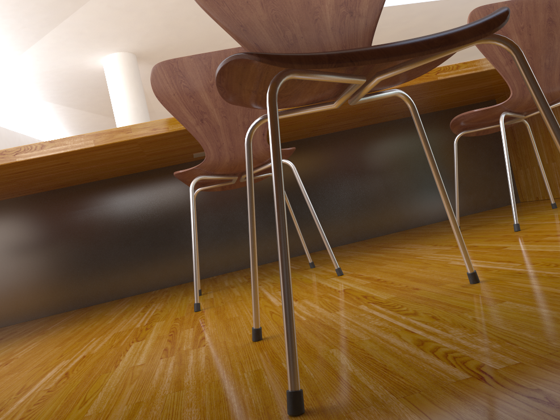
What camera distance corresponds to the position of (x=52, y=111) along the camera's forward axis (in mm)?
7828

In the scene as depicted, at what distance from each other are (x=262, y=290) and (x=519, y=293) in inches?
32.9

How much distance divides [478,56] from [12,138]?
8174mm

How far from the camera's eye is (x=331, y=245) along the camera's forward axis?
2475 mm

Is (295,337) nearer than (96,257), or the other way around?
(295,337)

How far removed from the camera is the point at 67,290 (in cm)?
228

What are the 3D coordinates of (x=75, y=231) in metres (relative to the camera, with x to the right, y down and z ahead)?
(-0.94, 0.10, 2.30)

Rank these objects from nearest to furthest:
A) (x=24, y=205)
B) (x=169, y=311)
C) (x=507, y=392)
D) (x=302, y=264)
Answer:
1. (x=507, y=392)
2. (x=169, y=311)
3. (x=302, y=264)
4. (x=24, y=205)

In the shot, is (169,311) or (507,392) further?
(169,311)

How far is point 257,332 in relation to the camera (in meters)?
0.85

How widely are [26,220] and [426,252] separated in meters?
1.76

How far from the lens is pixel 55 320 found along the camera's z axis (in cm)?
201

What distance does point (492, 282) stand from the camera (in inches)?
35.3

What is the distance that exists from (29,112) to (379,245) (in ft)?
23.6

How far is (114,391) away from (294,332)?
1.22ft

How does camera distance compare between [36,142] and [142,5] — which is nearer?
[142,5]

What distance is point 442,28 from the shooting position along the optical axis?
777 cm

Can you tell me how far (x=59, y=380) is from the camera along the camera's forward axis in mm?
897

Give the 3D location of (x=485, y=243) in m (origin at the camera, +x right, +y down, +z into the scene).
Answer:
(0.57, 0.09, 1.40)

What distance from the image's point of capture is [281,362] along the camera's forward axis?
693 millimetres

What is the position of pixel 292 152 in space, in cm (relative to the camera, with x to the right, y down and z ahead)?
(4, -18, 153)

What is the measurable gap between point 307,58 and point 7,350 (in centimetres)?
135

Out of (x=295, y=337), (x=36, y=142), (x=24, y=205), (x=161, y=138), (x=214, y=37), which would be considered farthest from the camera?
(x=36, y=142)
